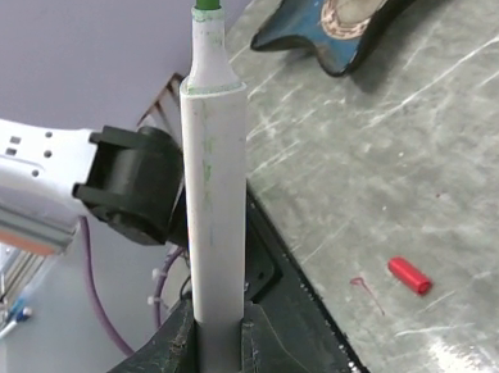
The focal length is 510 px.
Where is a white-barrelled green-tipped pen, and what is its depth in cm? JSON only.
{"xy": [213, 192], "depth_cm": 10.9}
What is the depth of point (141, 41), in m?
0.651
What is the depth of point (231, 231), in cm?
11.6
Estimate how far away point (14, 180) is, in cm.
40.6
